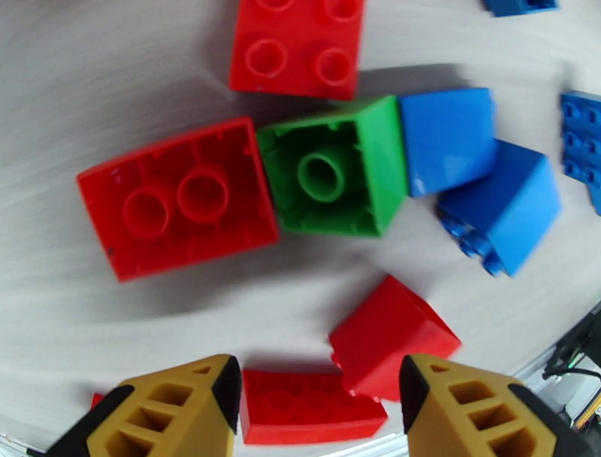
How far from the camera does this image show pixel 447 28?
0.295 ft

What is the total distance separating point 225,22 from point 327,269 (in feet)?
0.30

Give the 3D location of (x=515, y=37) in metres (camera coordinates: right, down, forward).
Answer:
(0.091, -0.081, 0.097)

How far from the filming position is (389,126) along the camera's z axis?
3.14 inches

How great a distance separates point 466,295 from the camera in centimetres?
14.3

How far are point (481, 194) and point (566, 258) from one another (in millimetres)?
146

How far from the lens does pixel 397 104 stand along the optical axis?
0.08 meters

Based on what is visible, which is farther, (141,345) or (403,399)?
(141,345)

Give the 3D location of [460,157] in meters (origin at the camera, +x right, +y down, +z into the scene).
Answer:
(0.048, -0.021, 0.093)

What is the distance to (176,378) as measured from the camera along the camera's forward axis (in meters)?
0.07

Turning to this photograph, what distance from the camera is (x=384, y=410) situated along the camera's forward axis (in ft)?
0.39

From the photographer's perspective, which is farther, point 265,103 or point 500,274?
point 500,274

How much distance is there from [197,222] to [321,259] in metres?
0.05

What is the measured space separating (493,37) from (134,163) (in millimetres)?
136

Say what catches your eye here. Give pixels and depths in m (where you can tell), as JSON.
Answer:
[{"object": "red brick", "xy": [176, 199], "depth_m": 0.073}, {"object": "upside-down green brick", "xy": [330, 168]}, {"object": "blue brick", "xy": [446, 139], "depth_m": 0.089}]

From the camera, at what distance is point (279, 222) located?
102 millimetres

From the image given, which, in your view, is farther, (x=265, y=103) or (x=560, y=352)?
(x=560, y=352)

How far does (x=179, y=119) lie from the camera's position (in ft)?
0.27
